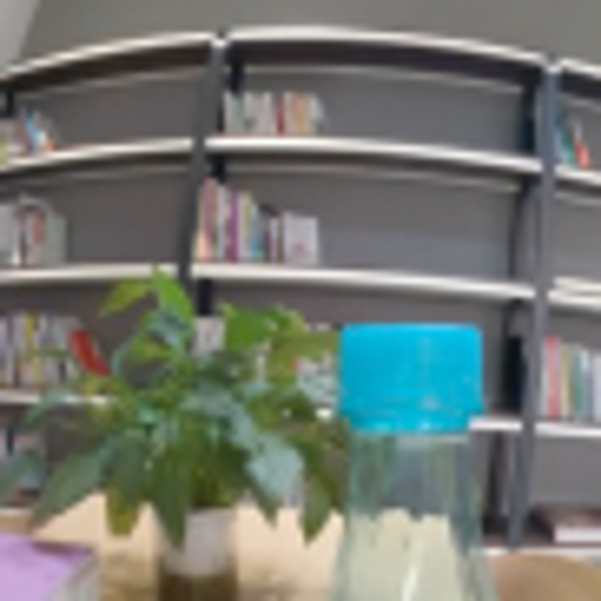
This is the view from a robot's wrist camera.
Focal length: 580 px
Prompt: Give an estimate of the distance between the spot at (287, 141) and the spot at (49, 274). Answer in meters. Leave out the unit.
Response: 0.90

Prompt: What's the camera depth reading for the spot at (49, 274)? Answer in meters. Leave out the unit.
Response: 1.87

Prompt: How far off is the spot at (274, 122) from whoever took this picture? Answer in meters. Leave out the unit.
Response: 1.93

Prompt: Less than 3 metres between the lens and the spot at (313, 168)? Return a boolean.
Response: true

